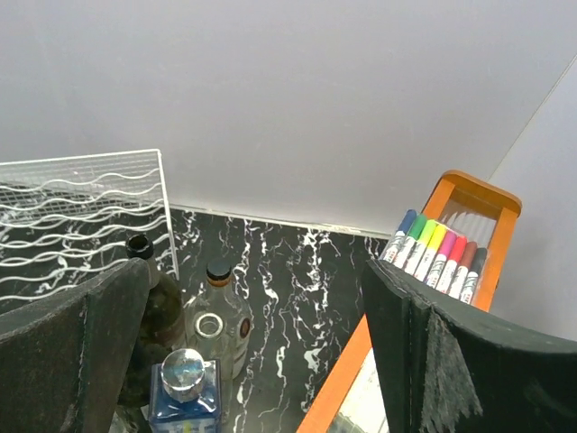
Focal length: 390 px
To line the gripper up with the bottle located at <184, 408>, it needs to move 69 mm to the left.
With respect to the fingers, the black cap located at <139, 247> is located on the left.
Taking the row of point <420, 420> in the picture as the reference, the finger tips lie above it.
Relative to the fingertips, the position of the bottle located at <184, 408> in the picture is lower.
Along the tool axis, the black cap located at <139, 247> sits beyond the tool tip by 165 mm.
